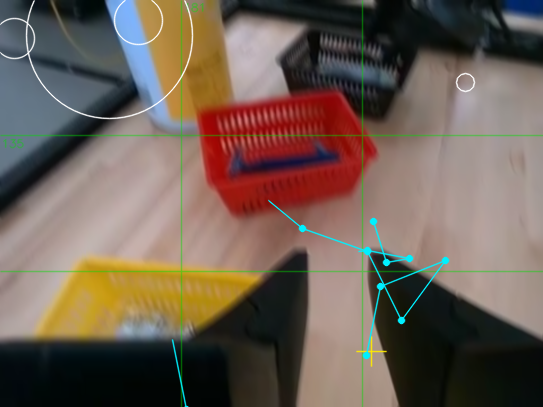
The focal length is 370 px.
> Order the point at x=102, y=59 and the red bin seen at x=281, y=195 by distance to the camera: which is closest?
red bin seen at x=281, y=195
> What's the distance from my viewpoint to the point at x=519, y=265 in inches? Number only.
11.9
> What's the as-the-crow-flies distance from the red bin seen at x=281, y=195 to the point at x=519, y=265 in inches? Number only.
8.8
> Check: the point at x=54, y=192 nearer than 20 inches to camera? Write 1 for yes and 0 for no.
1
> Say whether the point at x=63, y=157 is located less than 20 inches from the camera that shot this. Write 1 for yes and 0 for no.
1
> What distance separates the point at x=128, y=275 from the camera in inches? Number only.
10.5
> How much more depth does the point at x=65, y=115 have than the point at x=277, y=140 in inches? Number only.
65.8
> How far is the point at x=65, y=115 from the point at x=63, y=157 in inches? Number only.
76.0
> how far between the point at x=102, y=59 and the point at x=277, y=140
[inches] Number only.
98.0
